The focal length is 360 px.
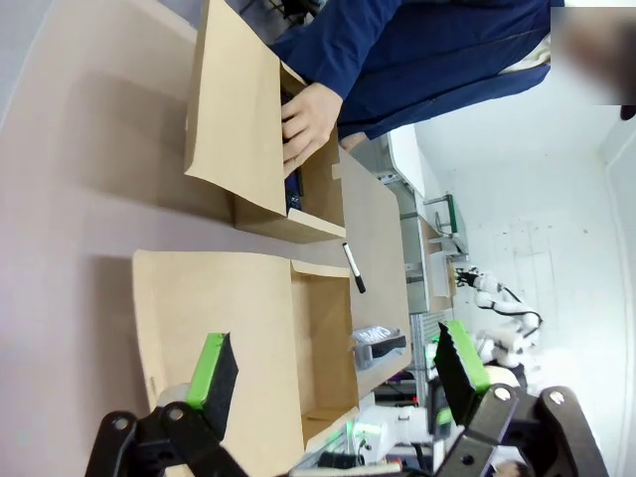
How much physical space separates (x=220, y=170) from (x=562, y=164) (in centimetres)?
380.9

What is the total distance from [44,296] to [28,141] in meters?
0.14

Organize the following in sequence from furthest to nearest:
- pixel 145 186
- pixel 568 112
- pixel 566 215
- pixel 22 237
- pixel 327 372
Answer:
pixel 566 215, pixel 568 112, pixel 327 372, pixel 145 186, pixel 22 237

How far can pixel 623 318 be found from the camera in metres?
2.50

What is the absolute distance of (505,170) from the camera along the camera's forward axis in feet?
10.85

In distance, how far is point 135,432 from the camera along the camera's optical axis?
80 millimetres

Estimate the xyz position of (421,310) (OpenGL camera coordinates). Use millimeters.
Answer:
(589, -378, -1962)

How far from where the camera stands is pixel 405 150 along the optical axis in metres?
1.61

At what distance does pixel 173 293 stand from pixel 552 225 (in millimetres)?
3666

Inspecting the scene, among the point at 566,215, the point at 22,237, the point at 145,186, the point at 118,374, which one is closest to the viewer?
the point at 22,237

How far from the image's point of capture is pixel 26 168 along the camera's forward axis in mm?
234

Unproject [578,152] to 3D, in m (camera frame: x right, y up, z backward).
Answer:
(2.625, 0.917, -2.874)

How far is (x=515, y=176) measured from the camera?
3.25m

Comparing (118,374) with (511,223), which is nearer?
(118,374)

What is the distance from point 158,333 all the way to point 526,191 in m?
3.71

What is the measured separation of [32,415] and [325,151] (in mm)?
585

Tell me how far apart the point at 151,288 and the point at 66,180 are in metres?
0.13

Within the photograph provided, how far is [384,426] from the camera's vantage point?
97.2 cm

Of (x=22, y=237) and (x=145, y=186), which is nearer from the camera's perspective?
(x=22, y=237)

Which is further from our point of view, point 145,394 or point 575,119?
point 575,119

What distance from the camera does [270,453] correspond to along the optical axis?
334 millimetres

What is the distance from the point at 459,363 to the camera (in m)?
0.11

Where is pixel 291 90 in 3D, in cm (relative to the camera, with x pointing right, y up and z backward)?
(-3.9, 22.5, -49.9)
